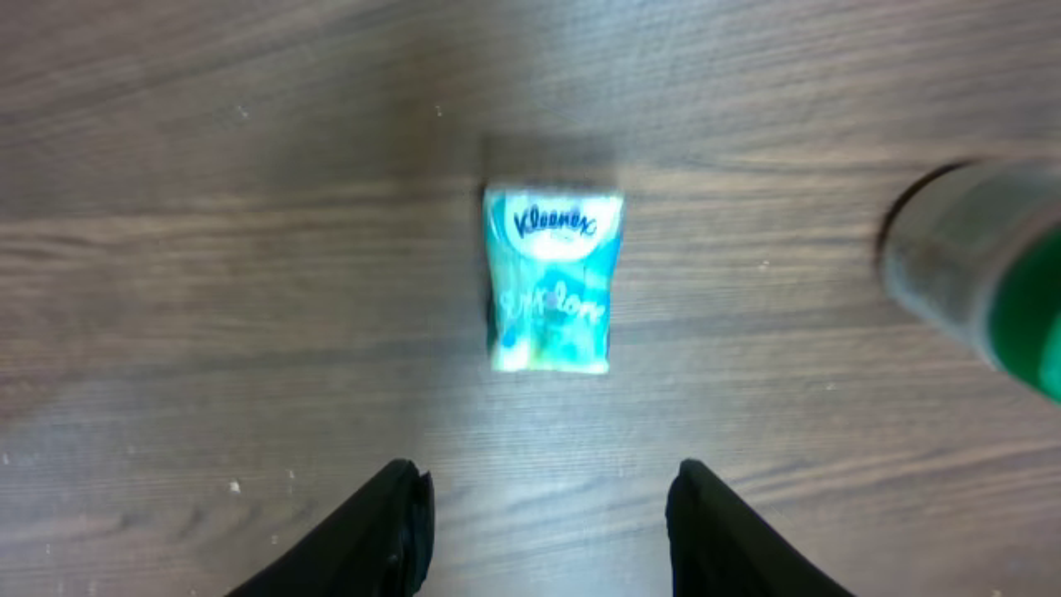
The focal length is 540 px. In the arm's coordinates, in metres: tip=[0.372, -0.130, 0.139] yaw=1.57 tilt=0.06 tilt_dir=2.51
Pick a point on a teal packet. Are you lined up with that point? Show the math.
Teal packet: pixel (554, 229)
Going straight down, the gripper lands at: (520, 267)
Offset right in the image ~ 0.012 m
Offset up in the image ~ 0.015 m
Image right, in the arm's axes = (cos(yaw), sin(yaw)) = (cos(1.57), sin(1.57)) = (0.001, 1.000)
Image up, in the arm's axes = (-sin(yaw), cos(yaw)) = (-1.000, 0.001)
Move = offset right * image right + offset up * image up = 0.012 * (0.001, 1.000) + 0.015 * (-1.000, 0.001) = (-0.015, 0.012) m
New position = tip + move = (0.372, -0.130) + (-0.015, 0.012) = (0.357, -0.118) m
Distance to move = sqrt((-0.015)**2 + 0.012**2) = 0.019 m
Lined up (within 0.02 m)? 0.019 < 0.02, so yes
